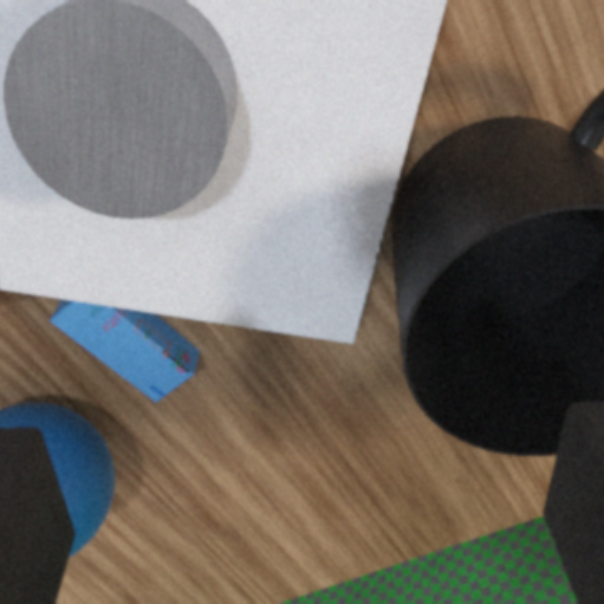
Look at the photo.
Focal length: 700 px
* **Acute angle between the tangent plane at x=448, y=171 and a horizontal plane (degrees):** 87°
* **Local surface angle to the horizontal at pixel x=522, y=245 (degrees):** 0°
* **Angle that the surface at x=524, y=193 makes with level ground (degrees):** 88°
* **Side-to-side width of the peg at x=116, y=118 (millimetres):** 54 mm
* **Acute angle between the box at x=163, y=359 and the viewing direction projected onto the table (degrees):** 43°
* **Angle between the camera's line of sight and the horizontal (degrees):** 57°
